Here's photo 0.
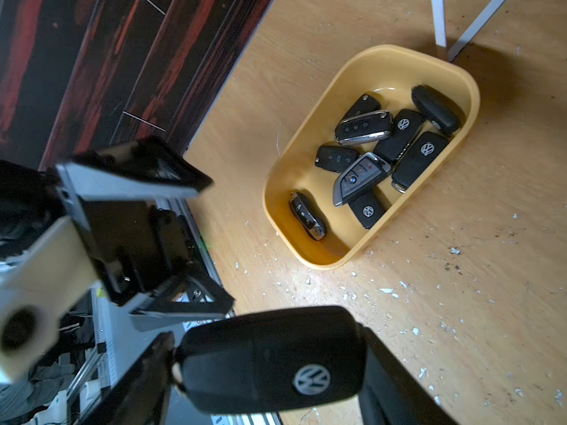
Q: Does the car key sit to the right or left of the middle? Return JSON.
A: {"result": "right"}
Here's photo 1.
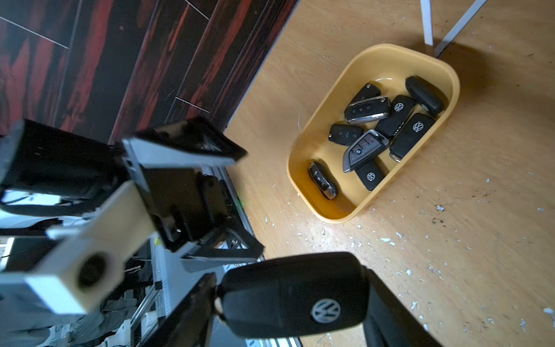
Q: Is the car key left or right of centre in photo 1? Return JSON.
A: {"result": "right"}
